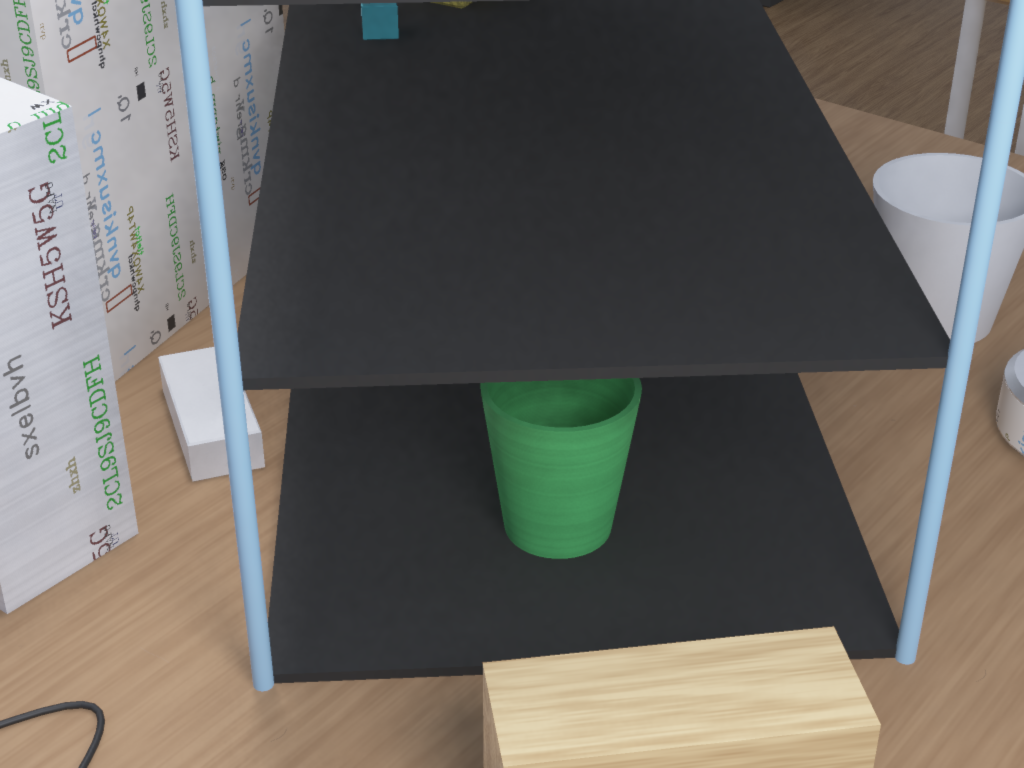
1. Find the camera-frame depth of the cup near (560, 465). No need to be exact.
About 684 mm.
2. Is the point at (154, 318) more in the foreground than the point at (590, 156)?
No.
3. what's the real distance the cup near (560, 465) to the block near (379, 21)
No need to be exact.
About 302 mm.
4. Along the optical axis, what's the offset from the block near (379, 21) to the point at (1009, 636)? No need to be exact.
About -173 mm.
